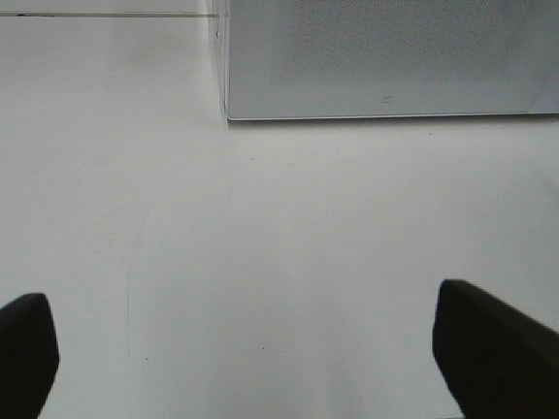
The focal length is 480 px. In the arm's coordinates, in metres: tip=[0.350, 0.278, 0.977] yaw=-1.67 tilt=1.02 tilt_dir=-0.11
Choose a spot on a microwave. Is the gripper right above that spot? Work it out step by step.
Microwave: at (384, 58)
Spot straight below the gripper: below the image
Error right in the image ≈ 0.149 m
Error up in the image ≈ 0.379 m
Image right, in the arm's axes = (cos(yaw), sin(yaw)) = (cos(-1.67), sin(-1.67)) = (-0.099, -0.995)
Image up, in the arm's axes = (-sin(yaw), cos(yaw)) = (0.995, -0.099)
Move = error right × image right + error up × image up = 0.149 × (-0.099, -0.995) + 0.379 × (0.995, -0.099) = (0.362, -0.186) m
Goal = tip + move = (0.350, 0.278) + (0.362, -0.186) = (0.712, 0.092) m
Length of the move = √(0.362² + (-0.186)²) = 0.407 m
Lined up (within 0.02 m)? 0.407 ≥ 0.02, so no
